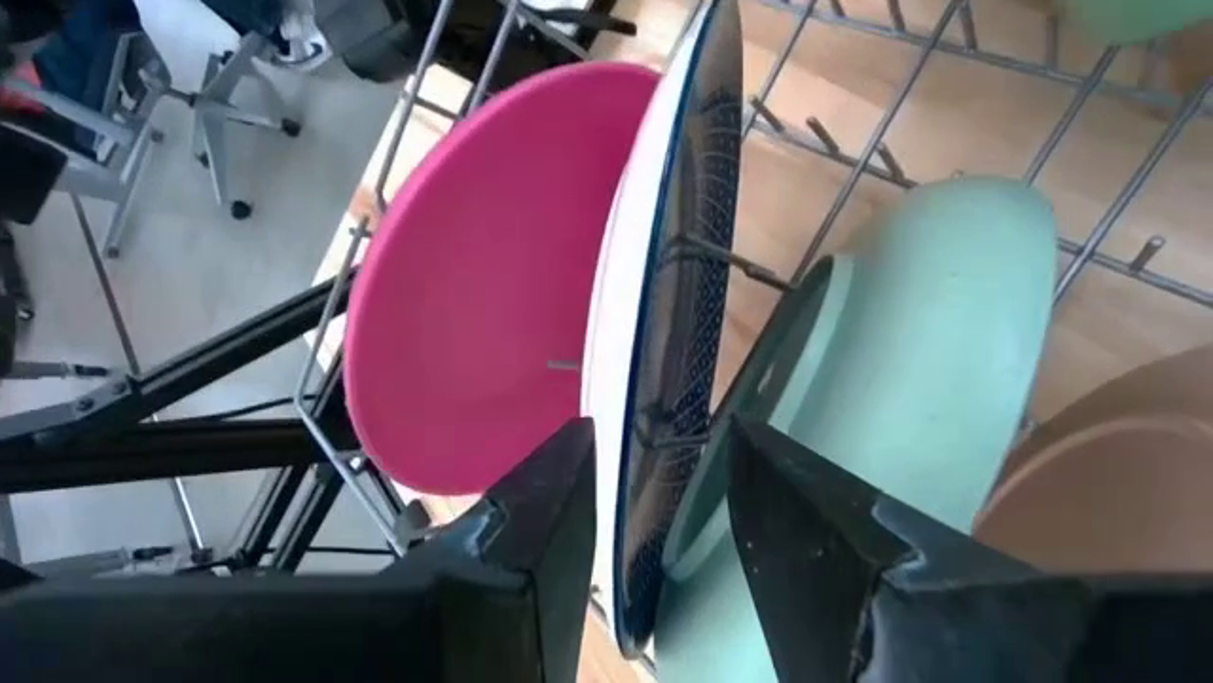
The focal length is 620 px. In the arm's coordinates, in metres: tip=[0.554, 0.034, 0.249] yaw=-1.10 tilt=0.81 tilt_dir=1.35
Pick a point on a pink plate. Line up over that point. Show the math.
Pink plate: at (469, 300)
Going straight down, the gripper lands at: (943, 426)
Error right in the picture ≈ -0.114 m
Error up in the picture ≈ 0.046 m
Picture right, in the arm's axes = (cos(yaw), sin(yaw)) = (cos(-1.10), sin(-1.10)) = (0.454, -0.891)
Picture up, in the arm's axes = (-sin(yaw), cos(yaw)) = (0.891, 0.454)
Move = error right × picture right + error up × picture up = -0.114 × (0.454, -0.891) + 0.046 × (0.891, 0.454) = (-0.011, 0.122) m
New position = tip + move = (0.554, 0.034) + (-0.011, 0.122) = (0.543, 0.156) m
Length of the move = √((-0.011)² + 0.122²) = 0.122 m
Lined up before moving (within 0.02 m)? 0.122 ≥ 0.02, so no
